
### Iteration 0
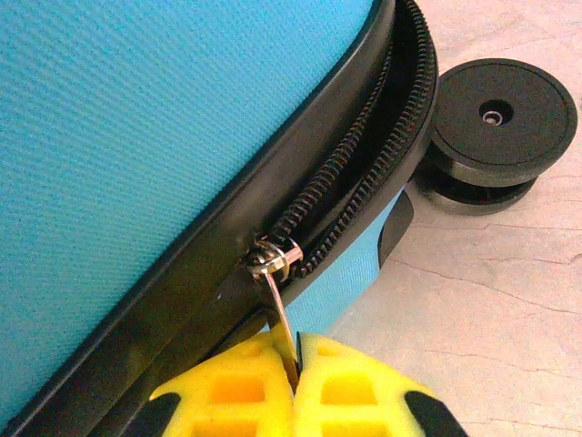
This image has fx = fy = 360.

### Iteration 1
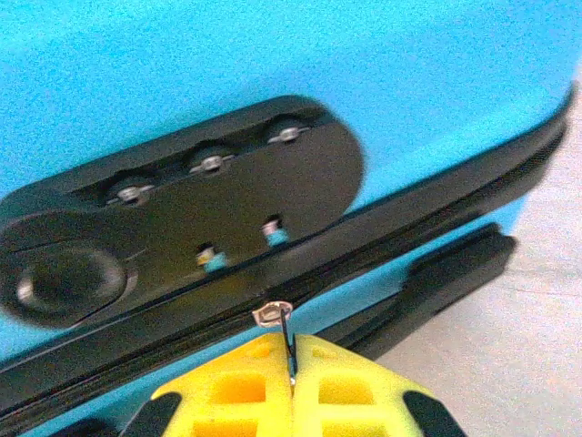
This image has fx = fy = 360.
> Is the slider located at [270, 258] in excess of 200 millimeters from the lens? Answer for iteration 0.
no
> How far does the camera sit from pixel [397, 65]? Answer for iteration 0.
86 millimeters
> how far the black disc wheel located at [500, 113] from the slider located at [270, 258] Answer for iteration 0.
127 millimeters
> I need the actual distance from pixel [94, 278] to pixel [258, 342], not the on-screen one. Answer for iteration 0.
40 millimeters
